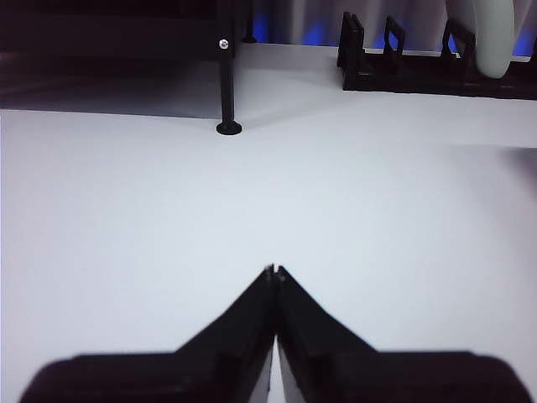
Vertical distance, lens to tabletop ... 0.203m
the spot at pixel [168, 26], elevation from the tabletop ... 0.111m
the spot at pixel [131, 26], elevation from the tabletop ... 0.111m
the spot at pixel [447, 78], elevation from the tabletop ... 0.019m
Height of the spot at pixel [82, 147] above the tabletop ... 0.000m
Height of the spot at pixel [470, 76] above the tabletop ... 0.025m
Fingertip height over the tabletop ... 0.100m
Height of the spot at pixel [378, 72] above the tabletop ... 0.020m
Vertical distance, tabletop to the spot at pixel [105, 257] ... 0.000m
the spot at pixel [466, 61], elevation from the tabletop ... 0.042m
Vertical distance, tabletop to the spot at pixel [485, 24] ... 0.097m
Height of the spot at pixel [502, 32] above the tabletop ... 0.091m
